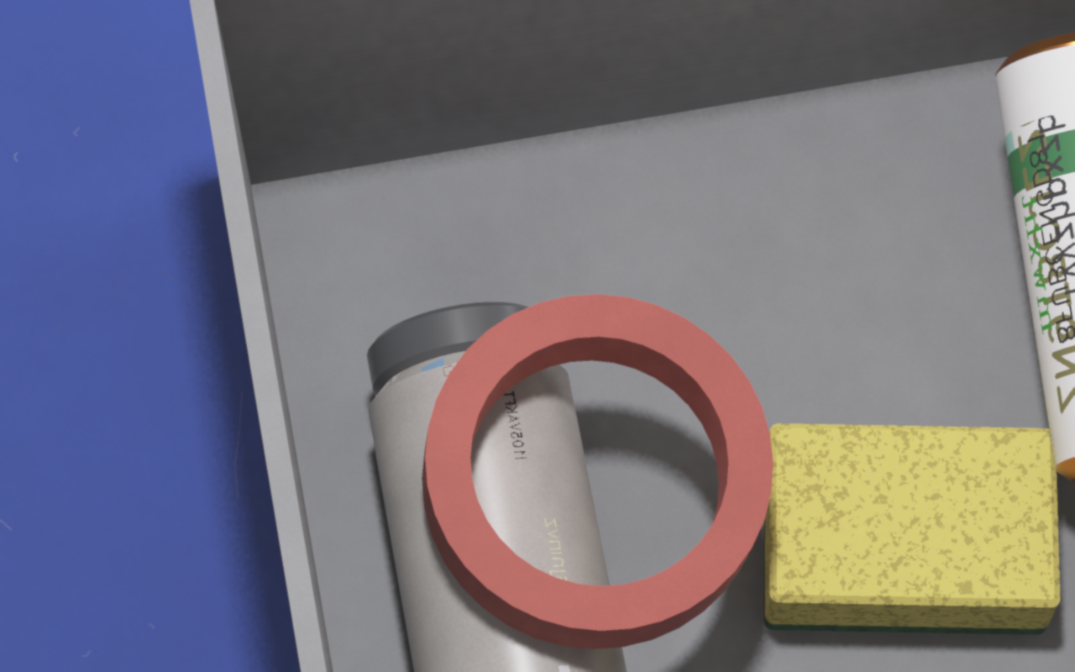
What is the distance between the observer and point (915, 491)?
112.0 cm

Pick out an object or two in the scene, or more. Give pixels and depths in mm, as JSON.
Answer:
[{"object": "sponge", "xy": [911, 529], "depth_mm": 1116}]

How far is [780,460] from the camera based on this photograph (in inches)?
44.24

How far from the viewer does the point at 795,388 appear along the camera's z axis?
1.168m

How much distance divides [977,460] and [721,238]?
121 millimetres

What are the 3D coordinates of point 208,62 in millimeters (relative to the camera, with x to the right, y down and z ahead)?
(-92, -77, 1025)

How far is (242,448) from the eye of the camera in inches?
45.86

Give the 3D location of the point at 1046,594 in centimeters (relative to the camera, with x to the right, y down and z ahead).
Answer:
(15.5, 7.9, 110.9)

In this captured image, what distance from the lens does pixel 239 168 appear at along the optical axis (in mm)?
1014

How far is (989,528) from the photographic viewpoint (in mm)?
1116

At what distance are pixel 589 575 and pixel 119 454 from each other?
6.63 inches

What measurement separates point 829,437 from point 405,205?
0.542 feet

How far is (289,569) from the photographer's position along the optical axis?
0.974m

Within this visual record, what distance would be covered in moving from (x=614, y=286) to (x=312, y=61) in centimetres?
13.4

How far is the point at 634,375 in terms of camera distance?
117.0 cm
